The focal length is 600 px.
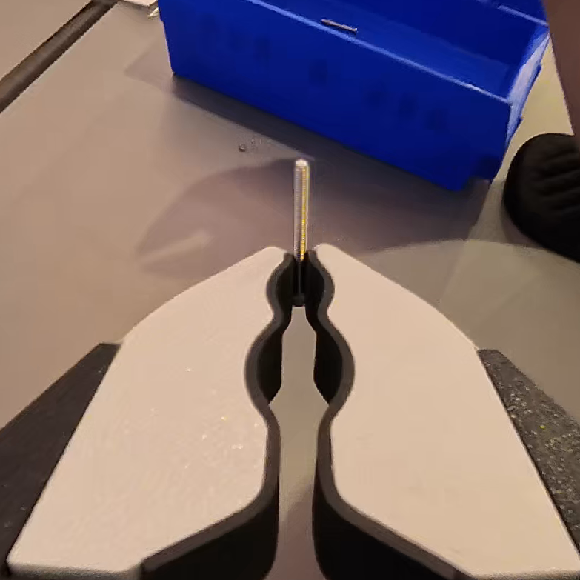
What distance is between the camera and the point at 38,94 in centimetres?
48.4

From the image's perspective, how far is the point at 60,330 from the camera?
0.374m

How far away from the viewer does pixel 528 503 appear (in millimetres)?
71

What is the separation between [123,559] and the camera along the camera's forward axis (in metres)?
0.065

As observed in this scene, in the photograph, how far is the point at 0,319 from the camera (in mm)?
374

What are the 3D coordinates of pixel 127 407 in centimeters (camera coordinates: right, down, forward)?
(-2.3, 1.7, 8.4)

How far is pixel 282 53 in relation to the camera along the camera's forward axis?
0.441 metres

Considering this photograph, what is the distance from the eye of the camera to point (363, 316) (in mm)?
103

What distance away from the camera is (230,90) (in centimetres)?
49.9

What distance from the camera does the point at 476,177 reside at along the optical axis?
1.477 feet
